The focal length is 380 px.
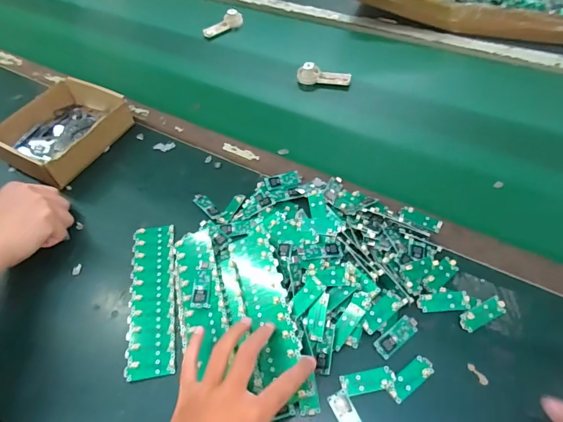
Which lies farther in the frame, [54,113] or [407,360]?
[54,113]

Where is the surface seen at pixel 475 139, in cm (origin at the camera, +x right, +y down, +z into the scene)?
(32.8, -12.1, 65.5)

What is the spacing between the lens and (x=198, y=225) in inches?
19.06

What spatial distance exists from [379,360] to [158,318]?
237mm

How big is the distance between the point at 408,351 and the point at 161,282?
279 mm

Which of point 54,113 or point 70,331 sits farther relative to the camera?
point 54,113

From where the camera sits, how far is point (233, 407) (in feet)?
1.009

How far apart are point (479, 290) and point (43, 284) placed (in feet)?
1.655

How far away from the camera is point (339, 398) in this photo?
0.359 metres

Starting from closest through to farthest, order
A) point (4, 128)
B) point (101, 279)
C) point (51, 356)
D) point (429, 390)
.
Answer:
point (429, 390) < point (51, 356) < point (101, 279) < point (4, 128)

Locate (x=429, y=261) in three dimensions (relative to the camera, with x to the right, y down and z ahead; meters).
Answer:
(0.166, 0.056, 0.431)

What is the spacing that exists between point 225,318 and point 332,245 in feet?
0.481

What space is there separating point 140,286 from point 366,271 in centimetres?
26.1

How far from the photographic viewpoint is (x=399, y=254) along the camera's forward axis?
427mm

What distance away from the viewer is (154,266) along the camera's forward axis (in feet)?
1.489

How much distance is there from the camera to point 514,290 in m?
0.414

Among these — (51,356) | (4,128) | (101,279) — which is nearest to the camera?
(51,356)

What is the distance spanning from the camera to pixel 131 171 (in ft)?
1.828

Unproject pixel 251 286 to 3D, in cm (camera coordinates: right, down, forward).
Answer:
(-3.3, 8.4, 41.9)

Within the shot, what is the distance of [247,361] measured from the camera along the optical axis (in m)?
0.331

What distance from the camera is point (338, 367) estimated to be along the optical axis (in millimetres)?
377

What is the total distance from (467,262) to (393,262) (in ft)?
0.296

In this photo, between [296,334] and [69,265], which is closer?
[296,334]
